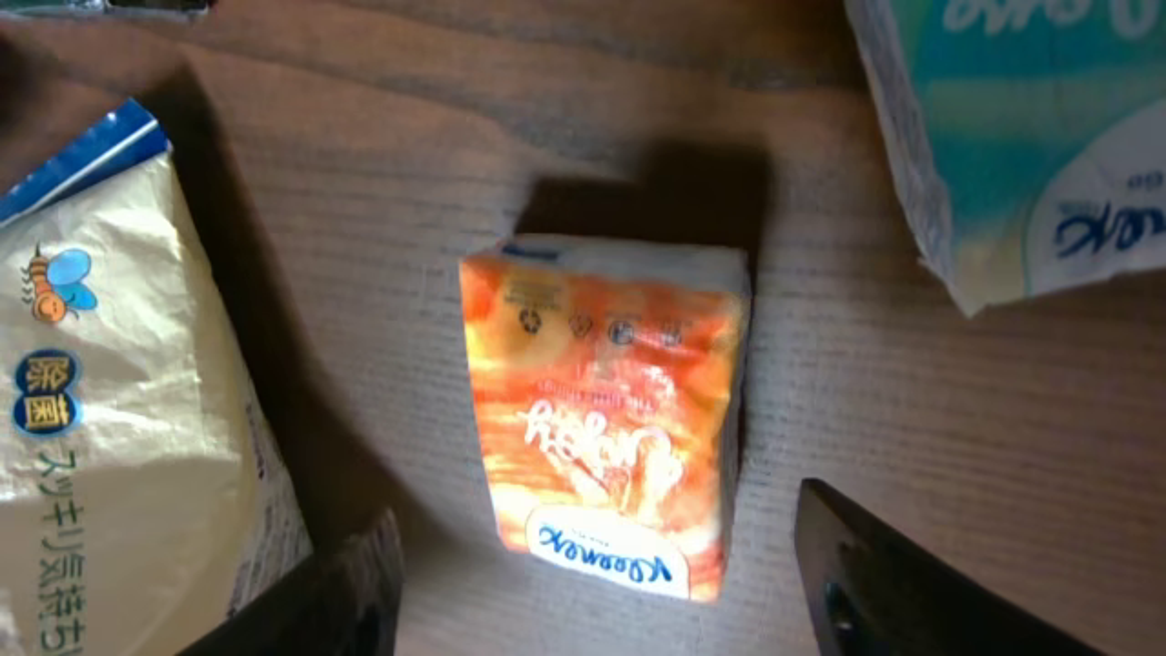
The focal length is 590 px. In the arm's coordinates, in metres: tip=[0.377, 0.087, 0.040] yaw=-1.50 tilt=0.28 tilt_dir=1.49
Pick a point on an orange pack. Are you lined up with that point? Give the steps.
Orange pack: pixel (611, 420)
Where the gripper would land: (608, 464)
Error right in the picture ≈ 0.000 m
Error up in the picture ≈ 0.010 m
Picture right, in the arm's axes = (cos(yaw), sin(yaw)) = (cos(-1.50), sin(-1.50)) = (0.071, -0.997)
Picture up, in the arm's axes = (-sin(yaw), cos(yaw)) = (0.997, 0.071)
Move = error right * picture right + error up * picture up = 0.000 * (0.071, -0.997) + 0.010 * (0.997, 0.071) = (0.010, 0.001) m
Target = tip + move = (0.377, 0.087) + (0.010, 0.001) = (0.387, 0.088) m
Length of the move = sqrt(0.010^2 + 0.001^2) = 0.010 m
Lined up (within 0.02 m)? 0.010 < 0.02, so yes
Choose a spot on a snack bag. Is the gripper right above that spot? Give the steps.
Snack bag: pixel (110, 401)
Where the gripper would land: (608, 464)
Error right in the picture ≈ -0.117 m
Error up in the picture ≈ -0.002 m
Picture right, in the arm's axes = (cos(yaw), sin(yaw)) = (cos(-1.50), sin(-1.50)) = (0.071, -0.997)
Picture up, in the arm's axes = (-sin(yaw), cos(yaw)) = (0.997, 0.071)
Move = error right * picture right + error up * picture up = -0.117 * (0.071, -0.997) + (-0.002) * (0.997, 0.071) = (-0.010, 0.117) m
Target = tip + move = (0.377, 0.087) + (-0.010, 0.117) = (0.367, 0.204) m
Length of the move = sqrt((-0.010)^2 + 0.117^2) = 0.117 m
Lined up (within 0.02 m)? 0.117 >= 0.02, so no
